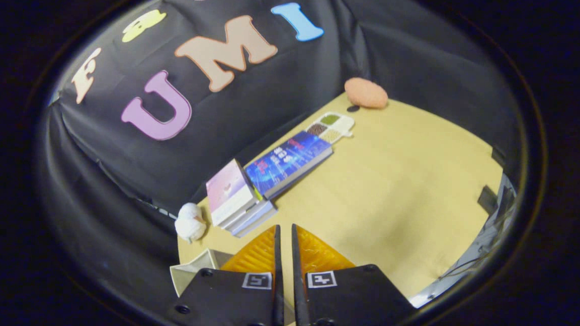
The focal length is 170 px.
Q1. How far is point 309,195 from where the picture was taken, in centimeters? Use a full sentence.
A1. The estimated depth of point 309,195 from the camera is 45.5 cm.

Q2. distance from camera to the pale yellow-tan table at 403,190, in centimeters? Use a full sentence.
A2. The z-distance from the camera to the pale yellow-tan table at 403,190 is 32.4 cm.

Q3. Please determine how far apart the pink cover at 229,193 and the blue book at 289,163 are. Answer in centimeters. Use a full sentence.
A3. The 3D distance between the pink cover at 229,193 and the blue book at 289,163 comes to 21.4 cm.

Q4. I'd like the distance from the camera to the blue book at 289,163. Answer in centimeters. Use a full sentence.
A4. Measured from the camera, the blue book at 289,163 is 50.6 cm away.

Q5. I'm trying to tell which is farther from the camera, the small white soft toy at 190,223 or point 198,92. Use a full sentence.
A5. Looking at the small white soft toy at 190,223 and point 198,92, the one further back is point 198,92.

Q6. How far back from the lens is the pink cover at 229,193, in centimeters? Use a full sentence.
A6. The z-distance from the camera to the pink cover at 229,193 is 47.0 cm.

